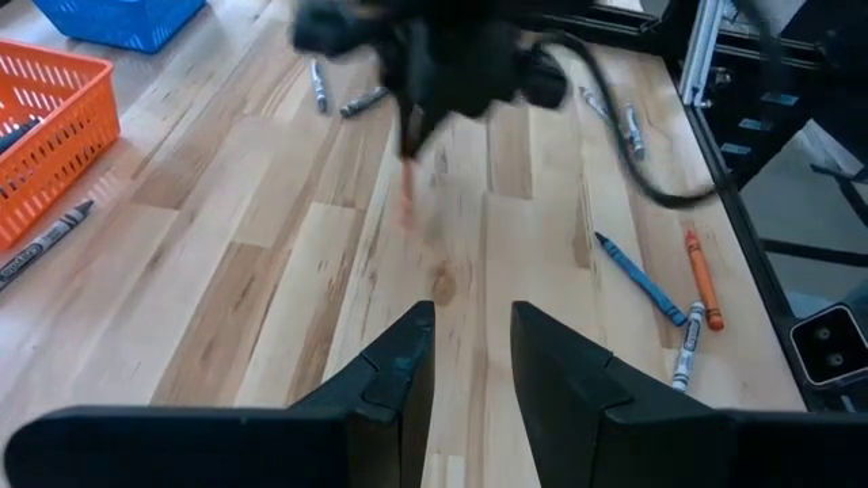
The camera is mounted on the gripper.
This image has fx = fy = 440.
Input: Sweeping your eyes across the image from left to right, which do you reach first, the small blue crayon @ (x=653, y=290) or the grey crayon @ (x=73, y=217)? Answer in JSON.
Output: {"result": "the grey crayon"}
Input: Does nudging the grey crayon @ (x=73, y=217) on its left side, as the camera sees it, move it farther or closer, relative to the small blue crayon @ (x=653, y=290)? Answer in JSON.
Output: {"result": "closer"}
